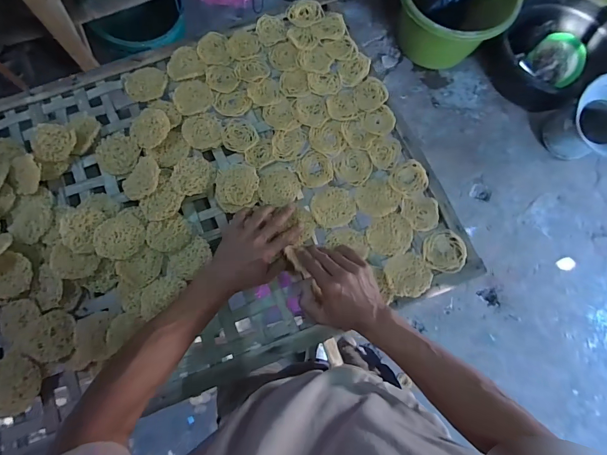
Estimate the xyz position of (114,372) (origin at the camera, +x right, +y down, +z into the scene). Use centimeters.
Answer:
(-20.6, 15.7, 36.3)

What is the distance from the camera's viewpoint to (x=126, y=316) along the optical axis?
1.640 ft

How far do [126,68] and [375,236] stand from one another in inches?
21.01

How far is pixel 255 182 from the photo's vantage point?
56.1 cm

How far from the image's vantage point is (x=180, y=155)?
0.57 meters

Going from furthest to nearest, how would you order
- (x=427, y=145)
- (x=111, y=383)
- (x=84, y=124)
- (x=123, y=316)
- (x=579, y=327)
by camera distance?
(x=427, y=145) > (x=579, y=327) > (x=84, y=124) > (x=123, y=316) > (x=111, y=383)

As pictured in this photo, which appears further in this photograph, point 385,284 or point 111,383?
point 385,284

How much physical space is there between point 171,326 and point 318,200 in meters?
0.29

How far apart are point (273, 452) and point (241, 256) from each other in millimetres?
251

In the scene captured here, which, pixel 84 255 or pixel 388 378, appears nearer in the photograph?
pixel 84 255

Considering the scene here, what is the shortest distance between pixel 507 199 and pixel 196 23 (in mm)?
1506

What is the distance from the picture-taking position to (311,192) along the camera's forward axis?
0.58 metres

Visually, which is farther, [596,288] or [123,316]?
[596,288]

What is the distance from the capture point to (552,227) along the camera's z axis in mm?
1428

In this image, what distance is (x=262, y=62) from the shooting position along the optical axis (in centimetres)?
62.5

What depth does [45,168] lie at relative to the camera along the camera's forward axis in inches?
21.49

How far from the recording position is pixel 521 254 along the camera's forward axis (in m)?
1.40

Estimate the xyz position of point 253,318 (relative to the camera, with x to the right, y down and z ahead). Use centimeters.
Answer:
(-7.8, 14.1, 52.7)

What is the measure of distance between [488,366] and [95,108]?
1431 millimetres

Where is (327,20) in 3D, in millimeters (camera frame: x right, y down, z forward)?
(44, -388, 645)

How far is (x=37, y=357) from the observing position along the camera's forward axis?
466mm

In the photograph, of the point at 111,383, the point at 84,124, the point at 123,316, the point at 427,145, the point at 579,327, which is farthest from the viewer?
the point at 427,145

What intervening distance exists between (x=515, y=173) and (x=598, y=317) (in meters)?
0.62
